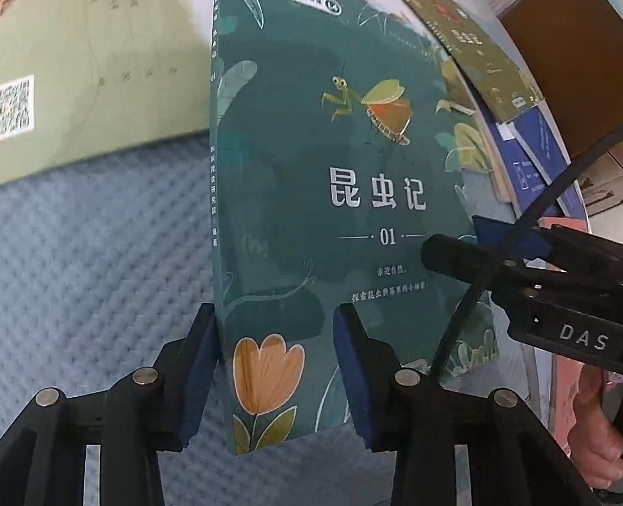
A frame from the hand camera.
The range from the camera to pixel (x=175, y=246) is 116 millimetres.
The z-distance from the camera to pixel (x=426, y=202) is 168 millimetres.
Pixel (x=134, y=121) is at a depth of 112 millimetres.
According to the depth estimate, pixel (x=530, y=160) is 265 millimetres from the camera.
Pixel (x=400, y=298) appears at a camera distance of 148 millimetres.
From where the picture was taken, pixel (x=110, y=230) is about 106 millimetres away.
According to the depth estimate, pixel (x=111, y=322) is 100 millimetres from the camera.
